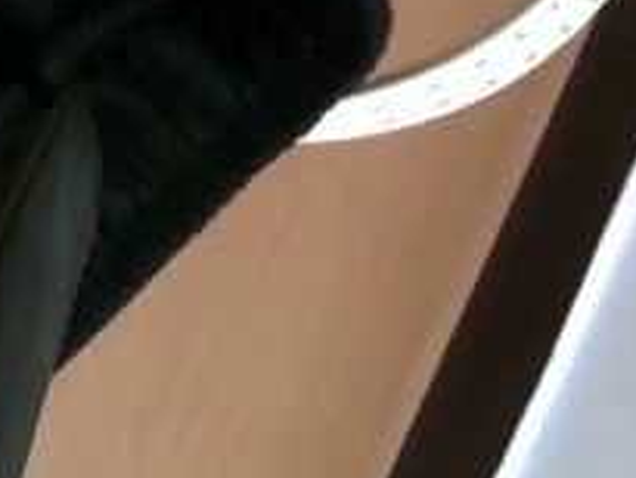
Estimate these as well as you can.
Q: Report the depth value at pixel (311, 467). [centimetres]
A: It's 75.3cm away.
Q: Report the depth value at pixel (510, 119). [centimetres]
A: It's 74.0cm away.
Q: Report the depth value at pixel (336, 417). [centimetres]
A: It's 74.9cm away.
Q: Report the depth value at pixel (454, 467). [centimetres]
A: It's 75.3cm away.
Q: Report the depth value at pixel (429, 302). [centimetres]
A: It's 76.0cm away.
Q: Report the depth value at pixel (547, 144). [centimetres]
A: It's 76.2cm away.
